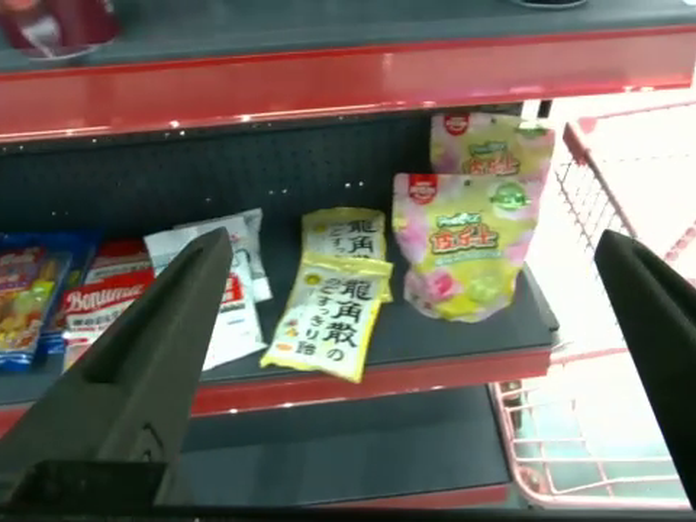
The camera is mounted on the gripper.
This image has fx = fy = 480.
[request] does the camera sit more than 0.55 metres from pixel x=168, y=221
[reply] Yep
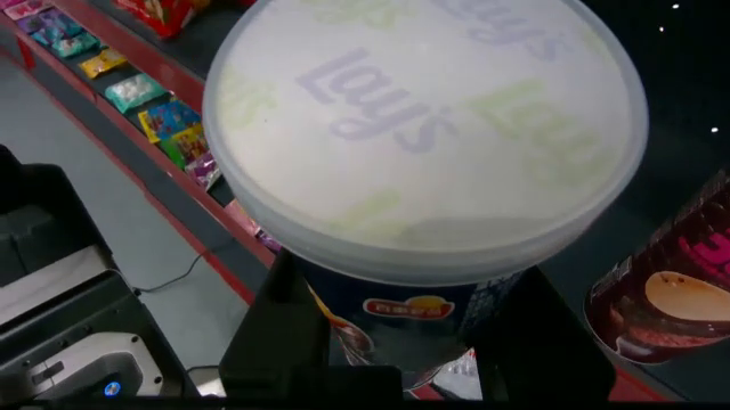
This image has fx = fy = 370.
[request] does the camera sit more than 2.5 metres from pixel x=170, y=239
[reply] Nope
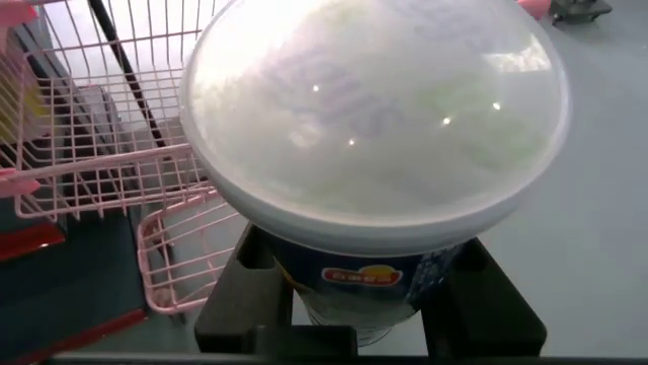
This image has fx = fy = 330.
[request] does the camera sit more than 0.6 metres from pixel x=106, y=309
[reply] Yep
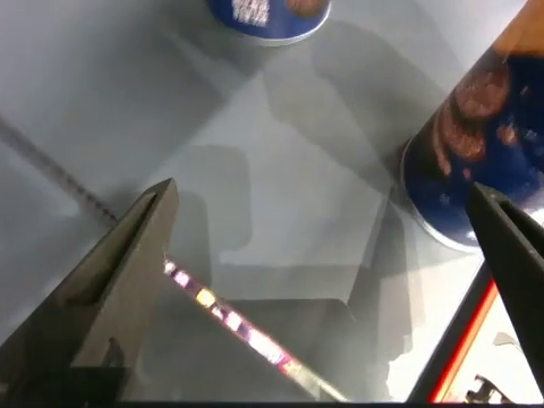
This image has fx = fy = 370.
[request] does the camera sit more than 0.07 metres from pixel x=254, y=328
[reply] Yep
